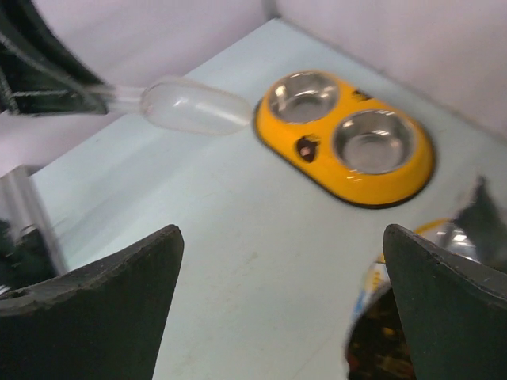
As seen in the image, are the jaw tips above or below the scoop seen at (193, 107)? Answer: below
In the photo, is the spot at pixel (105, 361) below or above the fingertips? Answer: below
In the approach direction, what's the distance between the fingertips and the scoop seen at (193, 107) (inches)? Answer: 8.8 in
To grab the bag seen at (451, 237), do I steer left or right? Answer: right
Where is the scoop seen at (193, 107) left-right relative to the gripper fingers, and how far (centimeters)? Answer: left by 9.6 cm
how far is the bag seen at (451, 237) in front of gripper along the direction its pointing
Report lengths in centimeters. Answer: 3.1 cm
